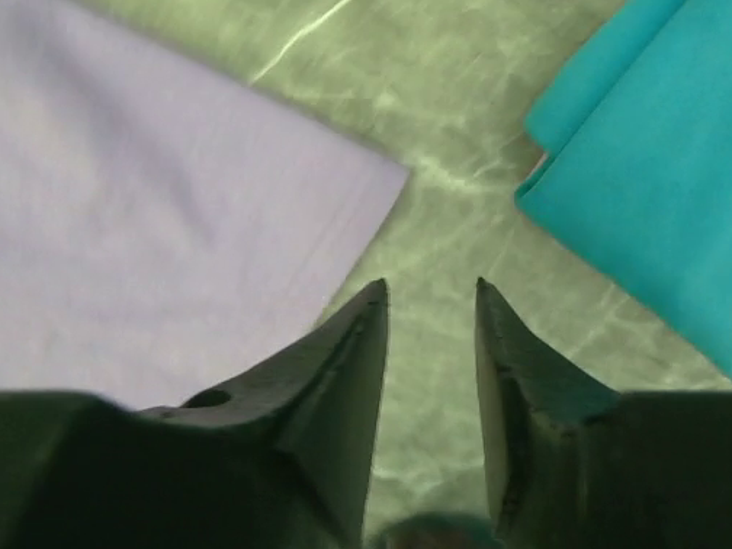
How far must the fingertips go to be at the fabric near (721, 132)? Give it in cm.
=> 17.0 centimetres, roughly.
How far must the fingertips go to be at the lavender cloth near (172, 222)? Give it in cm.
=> 14.9 centimetres, roughly.
